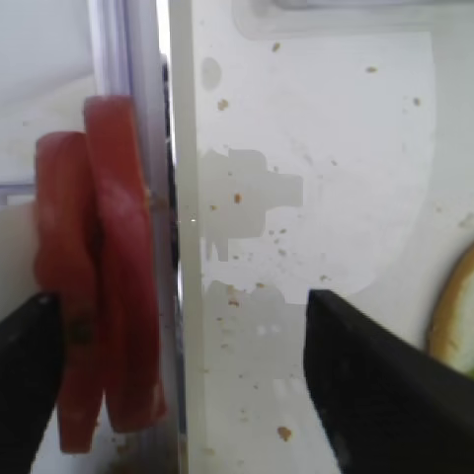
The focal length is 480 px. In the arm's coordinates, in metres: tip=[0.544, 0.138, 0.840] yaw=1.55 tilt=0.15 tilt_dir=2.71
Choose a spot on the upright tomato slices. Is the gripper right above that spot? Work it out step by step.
Upright tomato slices: pixel (103, 268)
Going straight down, the gripper lands at: (173, 254)
Error right in the image ≈ -0.020 m
Error up in the image ≈ 0.016 m, ignoring height (the point only appears below the landing spot because of the viewpoint)
Image right, in the arm's axes = (cos(yaw), sin(yaw)) = (cos(1.55), sin(1.55)) = (0.021, 1.000)
Image up, in the arm's axes = (-sin(yaw), cos(yaw)) = (-1.000, 0.021)
Move = error right × image right + error up × image up = -0.020 × (0.021, 1.000) + 0.016 × (-1.000, 0.021) = (-0.016, -0.020) m
Target = tip + move = (0.544, 0.138) + (-0.016, -0.020) = (0.528, 0.118) m
Distance to move = √((-0.016)² + (-0.020)²) = 0.026 m
Lined up (within 0.02 m)? 0.026 ≥ 0.02, so no
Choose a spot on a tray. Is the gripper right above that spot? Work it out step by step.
Tray: pixel (309, 197)
Going straight down, the gripper lands at: (173, 254)
Error right in the image ≈ 0.049 m
Error up in the image ≈ 0.021 m
Image right, in the arm's axes = (cos(yaw), sin(yaw)) = (cos(1.55), sin(1.55)) = (0.021, 1.000)
Image up, in the arm's axes = (-sin(yaw), cos(yaw)) = (-1.000, 0.021)
Move = error right × image right + error up × image up = 0.049 × (0.021, 1.000) + 0.021 × (-1.000, 0.021) = (-0.020, 0.049) m
Target = tip + move = (0.544, 0.138) + (-0.020, 0.049) = (0.524, 0.187) m
Distance to move = √((-0.020)² + 0.049²) = 0.053 m
Lined up (within 0.02 m)? 0.053 ≥ 0.02, so no
